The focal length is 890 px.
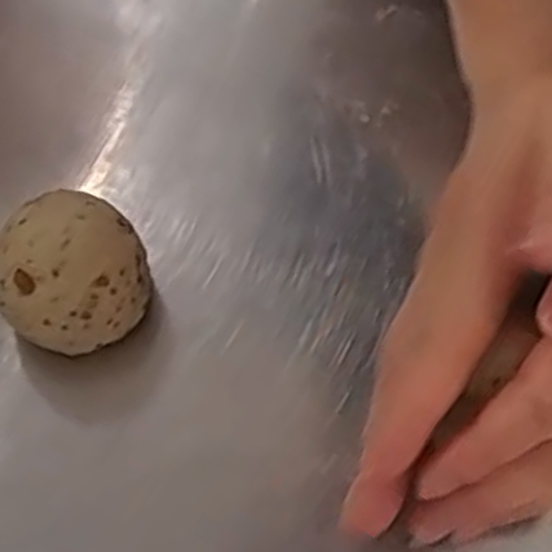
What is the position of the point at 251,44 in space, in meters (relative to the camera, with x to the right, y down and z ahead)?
(-0.014, -0.134, 0.514)

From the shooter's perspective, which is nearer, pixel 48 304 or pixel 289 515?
pixel 48 304

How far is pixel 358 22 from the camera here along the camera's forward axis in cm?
38.9

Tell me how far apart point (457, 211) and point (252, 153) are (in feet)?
0.99

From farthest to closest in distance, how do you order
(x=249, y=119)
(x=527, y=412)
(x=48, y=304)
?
(x=249, y=119) > (x=48, y=304) > (x=527, y=412)

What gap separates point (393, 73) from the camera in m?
0.38

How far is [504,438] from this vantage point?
238 mm

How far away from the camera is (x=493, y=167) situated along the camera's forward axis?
242mm

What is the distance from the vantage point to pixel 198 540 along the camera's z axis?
598mm

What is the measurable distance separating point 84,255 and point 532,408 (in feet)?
0.47

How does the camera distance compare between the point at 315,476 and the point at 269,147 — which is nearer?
the point at 269,147

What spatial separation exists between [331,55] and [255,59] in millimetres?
148

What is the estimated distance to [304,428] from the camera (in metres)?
0.65

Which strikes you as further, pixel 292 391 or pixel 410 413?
pixel 292 391

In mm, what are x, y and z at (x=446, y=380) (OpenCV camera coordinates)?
(46, 28, 238)

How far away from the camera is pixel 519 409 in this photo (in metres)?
0.24

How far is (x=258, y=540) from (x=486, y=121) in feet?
1.42

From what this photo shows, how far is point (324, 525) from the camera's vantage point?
0.63m

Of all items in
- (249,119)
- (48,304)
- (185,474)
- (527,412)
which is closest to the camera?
(527,412)

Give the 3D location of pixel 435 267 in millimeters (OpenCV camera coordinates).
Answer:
(46, -2, 254)

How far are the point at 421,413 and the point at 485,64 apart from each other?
0.12 m

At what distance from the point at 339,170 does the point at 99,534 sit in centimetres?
32.0

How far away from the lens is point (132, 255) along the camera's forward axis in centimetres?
29.5
